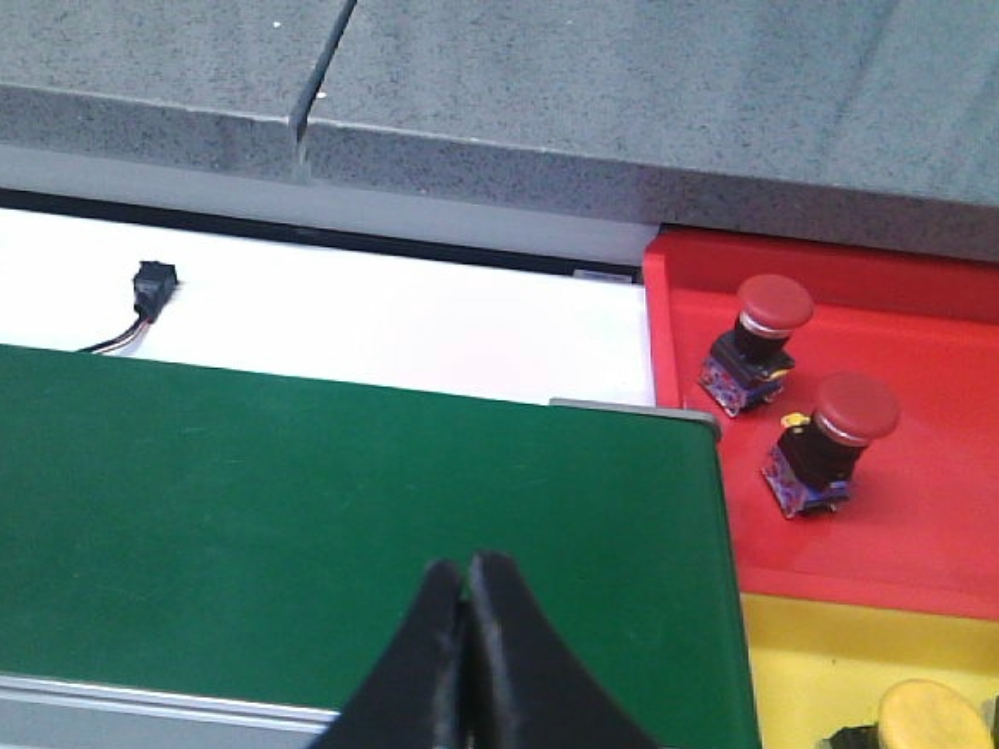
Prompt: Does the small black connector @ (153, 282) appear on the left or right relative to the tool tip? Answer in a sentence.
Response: Compared with the jaws, the small black connector @ (153, 282) is off to the left.

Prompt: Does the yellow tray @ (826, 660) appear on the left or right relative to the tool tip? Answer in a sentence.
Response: Compared with the jaws, the yellow tray @ (826, 660) is off to the right.

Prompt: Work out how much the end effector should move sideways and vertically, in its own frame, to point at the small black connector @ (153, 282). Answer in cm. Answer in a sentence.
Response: To center the small black connector @ (153, 282) on the tool axis, the gripper moves 18.5cm left and 4.4cm down.

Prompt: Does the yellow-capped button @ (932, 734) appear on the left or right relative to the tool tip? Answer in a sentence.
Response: Compared with the jaws, the yellow-capped button @ (932, 734) is off to the right.

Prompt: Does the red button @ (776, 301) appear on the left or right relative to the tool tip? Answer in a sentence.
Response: Compared with the jaws, the red button @ (776, 301) is off to the right.

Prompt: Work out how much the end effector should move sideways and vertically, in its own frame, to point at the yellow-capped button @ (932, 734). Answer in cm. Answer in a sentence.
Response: The sideways and vertical offset from the gripper's axis to the yellow-capped button @ (932, 734) is 15.9cm right and 14.0cm down.

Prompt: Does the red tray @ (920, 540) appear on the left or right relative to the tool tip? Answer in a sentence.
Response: Compared with the jaws, the red tray @ (920, 540) is off to the right.

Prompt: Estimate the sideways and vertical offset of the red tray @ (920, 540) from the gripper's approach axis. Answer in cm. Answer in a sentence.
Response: In the end effector's frame, pointing the fingers straight at the red tray @ (920, 540) calls for a shift of 23.0cm right and 14.8cm down.

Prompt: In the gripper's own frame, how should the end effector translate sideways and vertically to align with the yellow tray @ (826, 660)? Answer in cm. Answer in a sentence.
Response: To line the gripper up with the yellow tray @ (826, 660) in its own frame, it should move 16.3cm right and 17.7cm down.

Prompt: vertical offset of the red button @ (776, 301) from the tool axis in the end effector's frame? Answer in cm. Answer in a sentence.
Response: The gripper's vertical error to the red button @ (776, 301), expressed in its own frame, is 3.6cm down.

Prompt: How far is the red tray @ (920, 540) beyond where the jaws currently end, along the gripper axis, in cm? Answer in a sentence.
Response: Ignoring sideways offset, the red tray @ (920, 540) is ahead of the fingertips along the approach axis by 27.3cm.

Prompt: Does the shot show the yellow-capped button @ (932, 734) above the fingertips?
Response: No.

